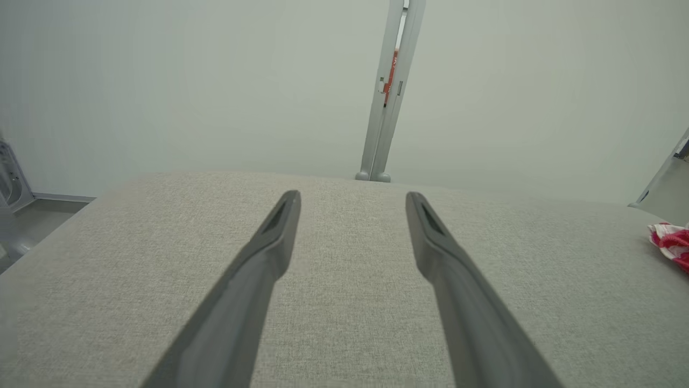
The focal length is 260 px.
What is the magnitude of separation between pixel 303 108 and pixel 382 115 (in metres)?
0.212

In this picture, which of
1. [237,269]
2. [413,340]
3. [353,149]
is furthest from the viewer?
[353,149]

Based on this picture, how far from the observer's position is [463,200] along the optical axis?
17.59 inches

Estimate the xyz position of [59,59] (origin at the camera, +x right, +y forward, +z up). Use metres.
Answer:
(-0.690, 0.591, 0.303)

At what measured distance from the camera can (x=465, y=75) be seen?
0.665 metres

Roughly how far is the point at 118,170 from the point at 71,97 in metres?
0.215

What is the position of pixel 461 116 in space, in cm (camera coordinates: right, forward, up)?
(31.9, 71.6, 18.5)

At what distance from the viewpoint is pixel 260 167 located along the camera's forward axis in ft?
2.497

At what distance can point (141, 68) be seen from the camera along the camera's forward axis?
0.617 metres

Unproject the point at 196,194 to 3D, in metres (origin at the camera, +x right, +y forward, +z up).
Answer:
(-0.207, 0.364, -0.014)

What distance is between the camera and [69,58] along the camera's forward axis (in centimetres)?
59.3

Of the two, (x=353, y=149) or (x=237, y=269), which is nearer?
(x=237, y=269)

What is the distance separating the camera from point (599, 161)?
31.58 inches

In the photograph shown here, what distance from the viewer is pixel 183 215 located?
0.318 m

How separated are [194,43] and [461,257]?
738 mm

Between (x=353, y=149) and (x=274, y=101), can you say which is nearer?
(x=274, y=101)

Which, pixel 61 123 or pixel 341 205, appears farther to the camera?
pixel 61 123

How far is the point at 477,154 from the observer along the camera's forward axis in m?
0.772

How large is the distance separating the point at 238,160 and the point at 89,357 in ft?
2.015

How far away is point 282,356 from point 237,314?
0.550 feet

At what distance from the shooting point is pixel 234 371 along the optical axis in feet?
0.185

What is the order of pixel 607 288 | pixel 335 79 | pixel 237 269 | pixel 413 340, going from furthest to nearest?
pixel 335 79 > pixel 607 288 > pixel 413 340 > pixel 237 269

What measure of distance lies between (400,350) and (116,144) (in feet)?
2.857
